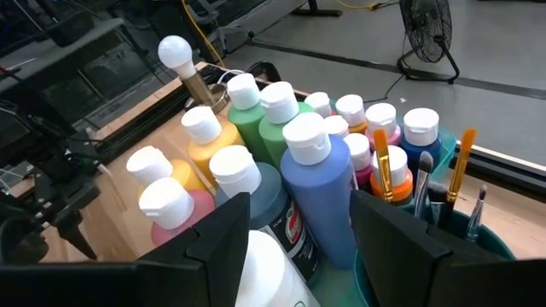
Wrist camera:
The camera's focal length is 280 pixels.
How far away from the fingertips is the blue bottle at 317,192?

7.4cm

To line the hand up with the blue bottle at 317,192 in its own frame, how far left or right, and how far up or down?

right by 1.5cm and down by 3.2cm

